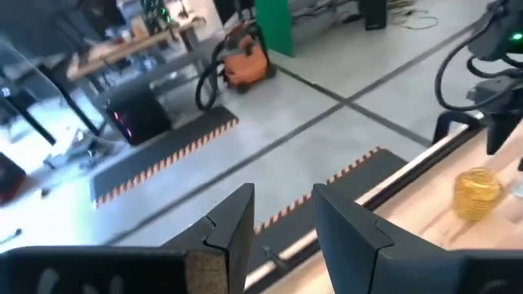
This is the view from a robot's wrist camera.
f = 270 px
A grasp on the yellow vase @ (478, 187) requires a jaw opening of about 102 mm.
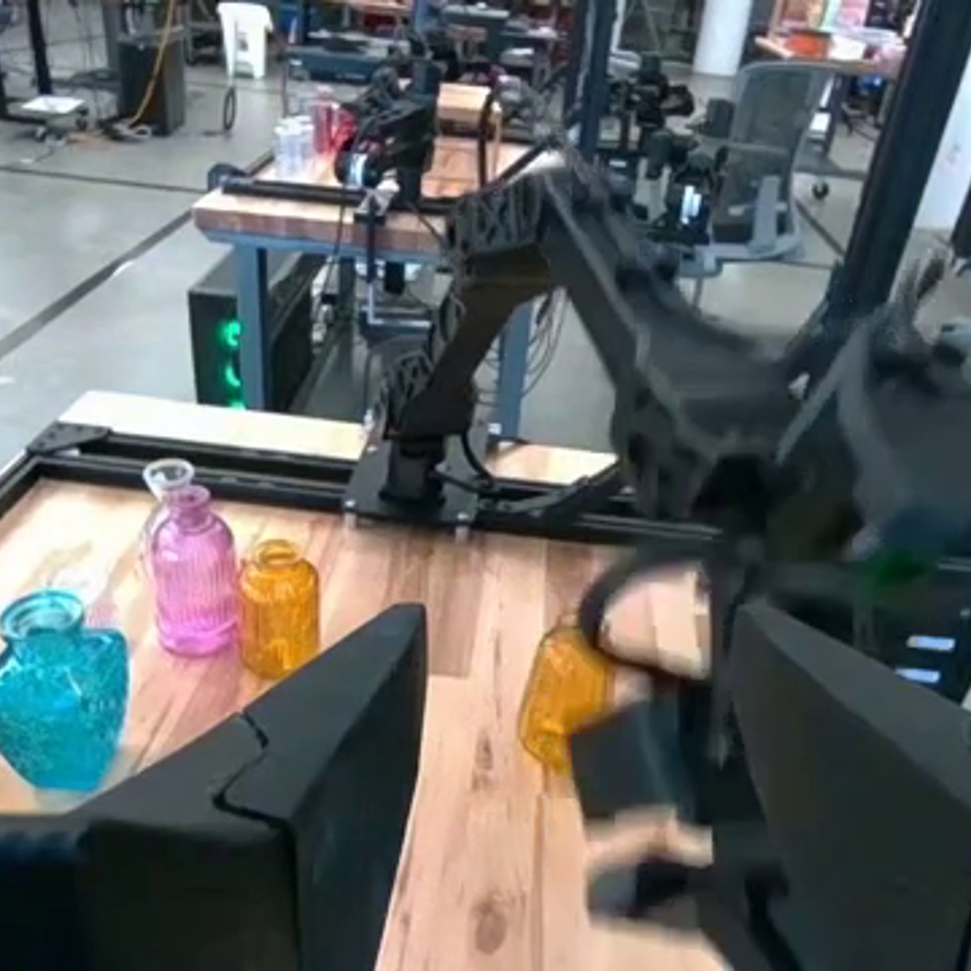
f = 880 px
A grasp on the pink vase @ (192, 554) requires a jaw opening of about 60 mm.
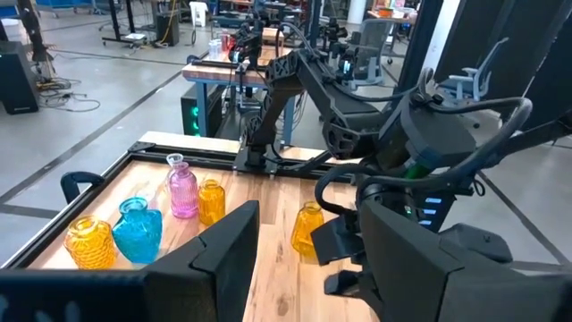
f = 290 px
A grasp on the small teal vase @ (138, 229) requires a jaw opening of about 81 mm.
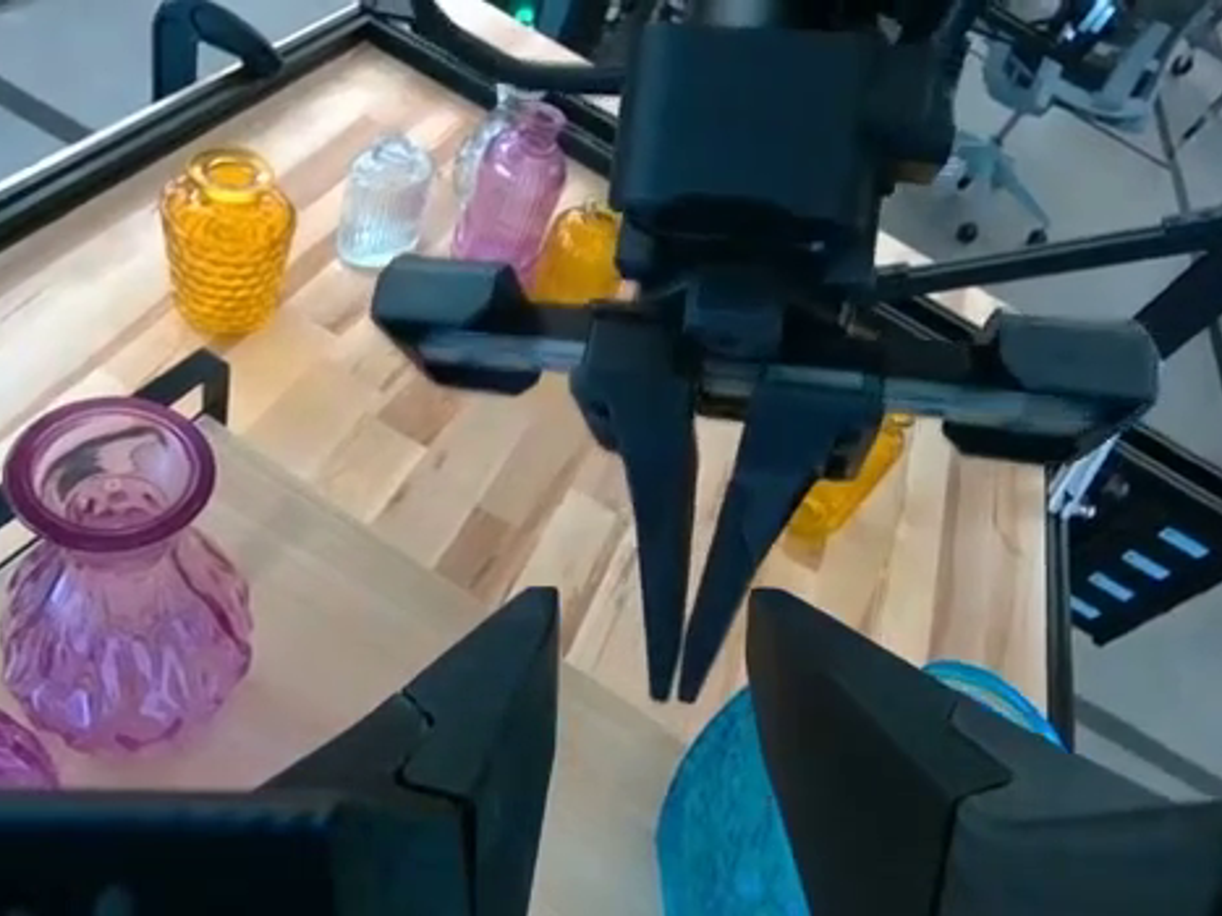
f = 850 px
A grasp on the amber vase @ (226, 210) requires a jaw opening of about 66 mm.
